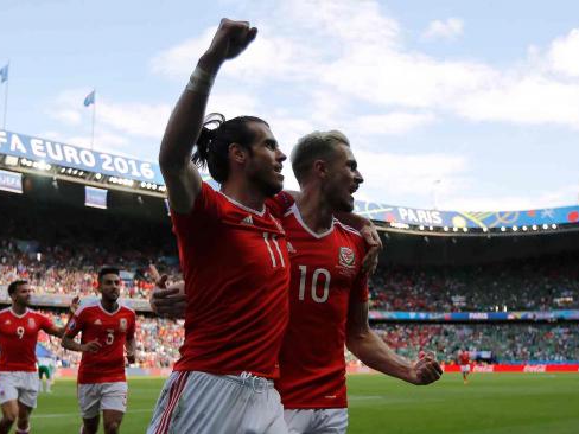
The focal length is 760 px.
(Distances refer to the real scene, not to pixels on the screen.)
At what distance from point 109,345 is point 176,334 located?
4153 cm

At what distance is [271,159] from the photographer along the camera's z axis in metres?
3.90

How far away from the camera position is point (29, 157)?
146ft

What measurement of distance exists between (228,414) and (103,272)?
7565 millimetres

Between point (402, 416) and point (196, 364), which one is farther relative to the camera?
point (402, 416)

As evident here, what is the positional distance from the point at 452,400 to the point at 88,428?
14.9 metres

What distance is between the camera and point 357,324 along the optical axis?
5094 millimetres

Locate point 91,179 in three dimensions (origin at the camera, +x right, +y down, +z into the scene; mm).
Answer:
(-12671, -2399, 49139)

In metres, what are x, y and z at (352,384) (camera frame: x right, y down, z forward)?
(2.79, 7.37, 33.24)

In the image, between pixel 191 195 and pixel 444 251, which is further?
pixel 444 251

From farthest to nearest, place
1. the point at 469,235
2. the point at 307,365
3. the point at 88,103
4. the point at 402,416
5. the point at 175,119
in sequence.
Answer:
the point at 469,235 → the point at 88,103 → the point at 402,416 → the point at 307,365 → the point at 175,119

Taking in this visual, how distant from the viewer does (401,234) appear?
6691 cm

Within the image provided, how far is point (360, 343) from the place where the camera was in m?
5.10

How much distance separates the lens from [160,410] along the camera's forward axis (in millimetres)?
3732

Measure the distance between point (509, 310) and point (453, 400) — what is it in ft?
149

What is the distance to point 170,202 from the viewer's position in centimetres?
347

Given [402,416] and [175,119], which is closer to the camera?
[175,119]

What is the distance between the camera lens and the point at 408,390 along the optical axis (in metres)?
28.2

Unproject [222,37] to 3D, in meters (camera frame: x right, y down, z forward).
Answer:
(-0.27, -0.73, 3.10)

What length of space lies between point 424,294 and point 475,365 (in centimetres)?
1091

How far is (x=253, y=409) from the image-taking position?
3.67m

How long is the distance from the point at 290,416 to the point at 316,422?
175 millimetres

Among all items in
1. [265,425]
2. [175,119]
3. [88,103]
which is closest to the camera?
[175,119]
